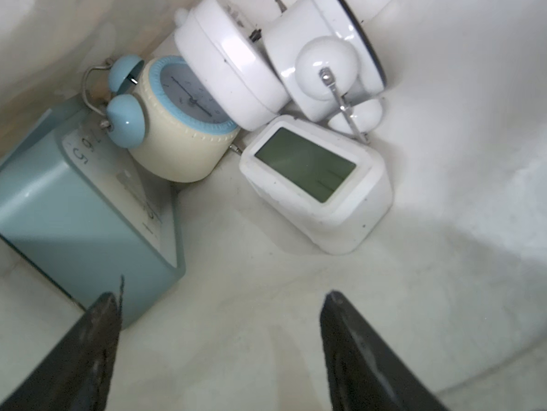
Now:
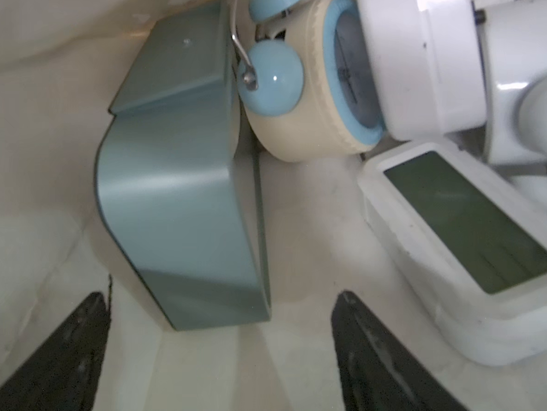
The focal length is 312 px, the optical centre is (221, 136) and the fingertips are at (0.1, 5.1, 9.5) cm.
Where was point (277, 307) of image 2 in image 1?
[196, 270]
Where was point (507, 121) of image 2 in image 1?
[299, 90]
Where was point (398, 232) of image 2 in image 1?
[269, 191]
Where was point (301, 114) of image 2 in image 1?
[166, 138]
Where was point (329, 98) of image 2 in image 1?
[170, 116]
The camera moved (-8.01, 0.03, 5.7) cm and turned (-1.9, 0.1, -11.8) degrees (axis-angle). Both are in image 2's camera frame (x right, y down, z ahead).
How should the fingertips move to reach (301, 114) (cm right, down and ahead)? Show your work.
Match in image 1: (166, 138)
Lens distortion: small
Corrected for the turn = (166, 138) rotated by (1.9, -0.1, 11.8) degrees = (167, 116)
Disparity in x = 167 − 301 = -134 px
Pixels from centre = 167 − 221 = -54 px
Depth = (focal length × move right − pixels from centre × move ahead) / disparity = (312 × (-8.01) − (-54) × 5.7) / (-134) = (-2499.12 − (-307.8)) / (-134) = -2191.32 / (-134) = 16.4 cm
Right of the camera ≈ 4.2 cm
Down from the camera ≈ -1.0 cm
From the fingertips = (right, down, depth) − fingertips = (4.2, -1.0, 16.4) − (0.1, 5.1, 9.5) = (4.1, -6.1, 6.9) cm
Between the fingers? no
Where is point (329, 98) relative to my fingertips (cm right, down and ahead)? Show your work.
Match in image 1: (170, 116)
Lens distortion: small
Corrected for the turn = (170, 116) rotated by (1.9, -0.1, 11.8) degrees = (176, 96)
Disparity in x = 176 − 329 = -153 px
Pixels from centre = 176 − 221 = -45 px
Depth = (focal length × move right − pixels from centre × move ahead) / disparity = (312 × (-8.01) − (-45) × 5.7) / (-153) = (-2499.12 − (-256.5)) / (-153) = -2242.62 / (-153) = 14.7 cm
Right of the camera = (x − centre x) × depth / focal length = (329 − 221) × 14.7 / 312 = 5.1 cm
Down from the camera = (y − centre y) × depth / focal length = (98 − 136) × 14.7 / 312 = -1.8 cm
From the fingertips = (right, down, depth) − fingertips = (5.1, -1.8, 14.7) − (0.1, 5.1, 9.5) = (5.0, -6.9, 5.2) cm
Between the fingers? no
